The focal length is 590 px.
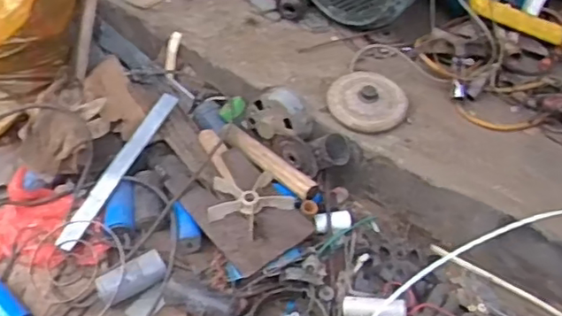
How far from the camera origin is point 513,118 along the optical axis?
1.062 m

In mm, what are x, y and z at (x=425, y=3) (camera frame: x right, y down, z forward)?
(304, -326, 1230)

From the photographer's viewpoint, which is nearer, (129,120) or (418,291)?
(418,291)

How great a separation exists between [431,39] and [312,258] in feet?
1.727

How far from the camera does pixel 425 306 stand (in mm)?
906

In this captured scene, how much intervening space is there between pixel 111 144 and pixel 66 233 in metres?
0.199

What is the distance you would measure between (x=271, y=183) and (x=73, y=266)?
1.160 ft

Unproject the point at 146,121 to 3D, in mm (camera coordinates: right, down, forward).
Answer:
(-252, -68, 1122)

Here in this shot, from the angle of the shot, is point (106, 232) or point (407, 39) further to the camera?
point (407, 39)

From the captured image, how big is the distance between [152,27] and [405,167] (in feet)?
2.002

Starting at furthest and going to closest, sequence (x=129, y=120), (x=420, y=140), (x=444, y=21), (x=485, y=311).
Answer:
1. (x=444, y=21)
2. (x=129, y=120)
3. (x=420, y=140)
4. (x=485, y=311)

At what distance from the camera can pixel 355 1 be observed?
120.0 cm

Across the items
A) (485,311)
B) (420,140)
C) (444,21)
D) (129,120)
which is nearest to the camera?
(485,311)

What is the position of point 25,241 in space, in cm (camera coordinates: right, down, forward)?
(-44.3, 14.4, 105.0)

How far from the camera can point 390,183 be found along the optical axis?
3.457ft

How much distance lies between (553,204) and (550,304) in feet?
0.519

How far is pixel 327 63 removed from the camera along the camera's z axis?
3.870 feet

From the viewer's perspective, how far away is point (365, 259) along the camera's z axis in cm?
100.7

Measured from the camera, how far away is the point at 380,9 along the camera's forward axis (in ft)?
3.863

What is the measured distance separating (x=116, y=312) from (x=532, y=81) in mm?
859

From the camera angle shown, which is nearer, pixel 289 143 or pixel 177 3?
pixel 289 143

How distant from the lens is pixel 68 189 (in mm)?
1096

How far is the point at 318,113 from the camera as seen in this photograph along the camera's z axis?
1101 mm
